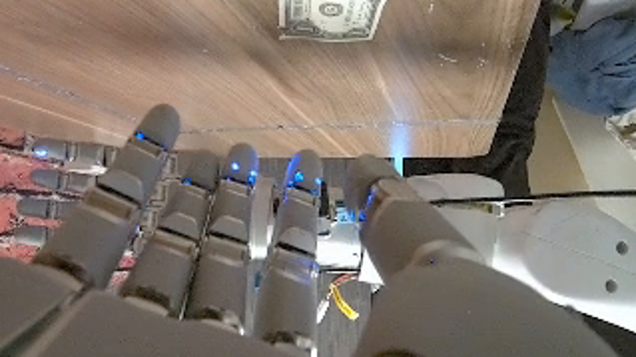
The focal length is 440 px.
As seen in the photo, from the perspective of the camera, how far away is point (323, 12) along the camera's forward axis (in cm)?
29.3

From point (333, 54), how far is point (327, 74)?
46mm

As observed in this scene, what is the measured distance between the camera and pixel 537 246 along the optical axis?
0.318m

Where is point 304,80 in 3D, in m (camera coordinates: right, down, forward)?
(-0.016, -0.085, 0.432)

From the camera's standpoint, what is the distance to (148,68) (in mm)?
412

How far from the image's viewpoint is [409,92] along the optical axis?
17.96 inches

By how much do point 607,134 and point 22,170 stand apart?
1.730m

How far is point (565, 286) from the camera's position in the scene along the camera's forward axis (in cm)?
31.3

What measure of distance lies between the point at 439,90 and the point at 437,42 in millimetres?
109

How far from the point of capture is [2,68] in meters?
0.421

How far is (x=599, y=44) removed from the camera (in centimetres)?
131.0

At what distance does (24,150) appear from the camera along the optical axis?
72.5cm

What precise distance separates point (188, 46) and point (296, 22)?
105 millimetres

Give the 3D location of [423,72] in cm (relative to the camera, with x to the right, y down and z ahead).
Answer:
(8.8, -8.2, 40.3)

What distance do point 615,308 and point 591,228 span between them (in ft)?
0.168

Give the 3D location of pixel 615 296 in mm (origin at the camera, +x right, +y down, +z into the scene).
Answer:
(195, 74, 314)

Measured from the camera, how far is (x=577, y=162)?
164.8 cm
